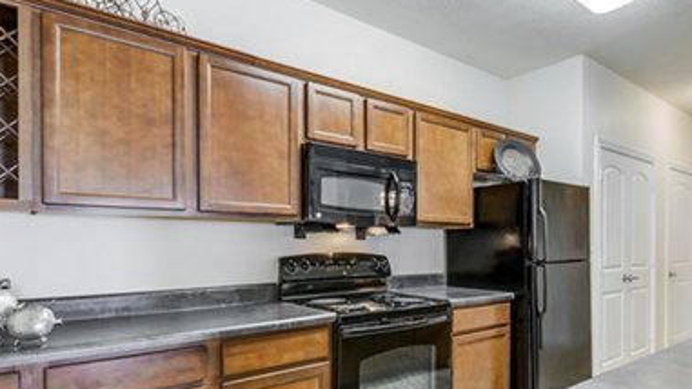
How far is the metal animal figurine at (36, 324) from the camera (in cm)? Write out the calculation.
Edges: (3, 324), (61, 324)
Actual size ≈ 18.3 cm
Size in pixels = 61 - 3 = 58 px
Focal length ≈ 450 px
Depth = focal length · actual size / size in pixels = 450 · 18.3 / 58 = 142.0 cm
